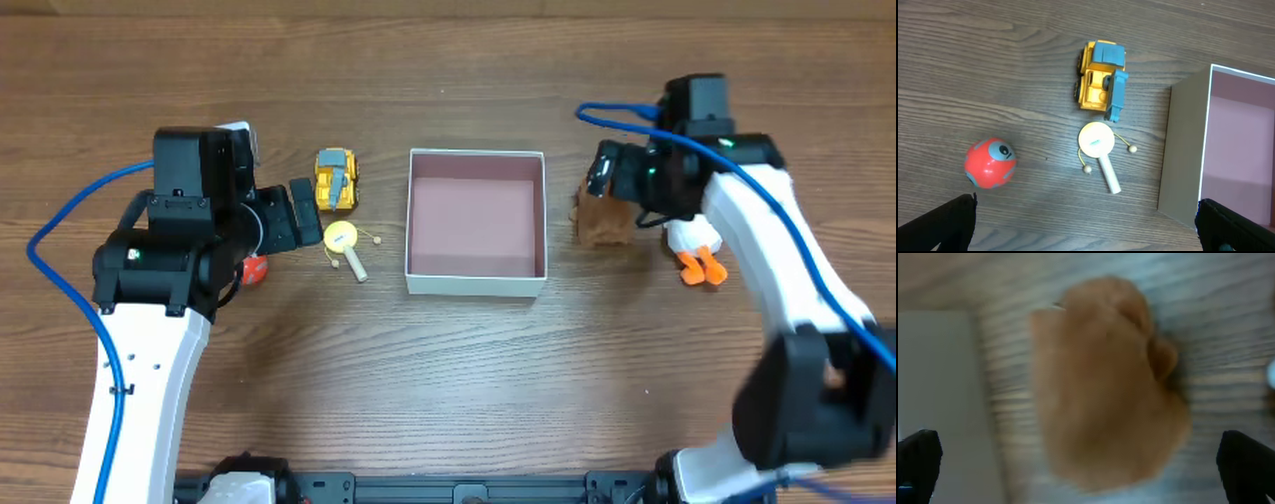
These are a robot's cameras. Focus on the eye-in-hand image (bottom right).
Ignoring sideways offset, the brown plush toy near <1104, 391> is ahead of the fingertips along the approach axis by 1.3 inches.
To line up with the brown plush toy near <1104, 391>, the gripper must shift right.
